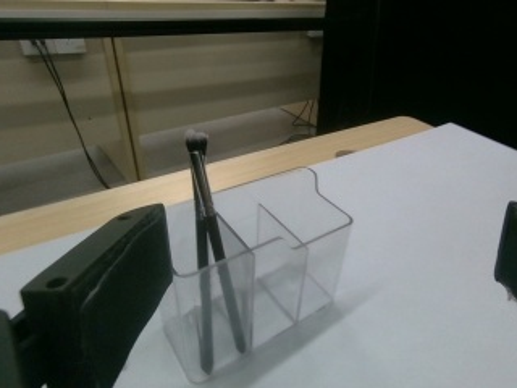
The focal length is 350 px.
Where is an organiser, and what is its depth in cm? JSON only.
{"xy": [233, 303], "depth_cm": 20.3}
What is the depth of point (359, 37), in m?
1.372
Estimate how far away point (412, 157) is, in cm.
53.3
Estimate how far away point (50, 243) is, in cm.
31.7
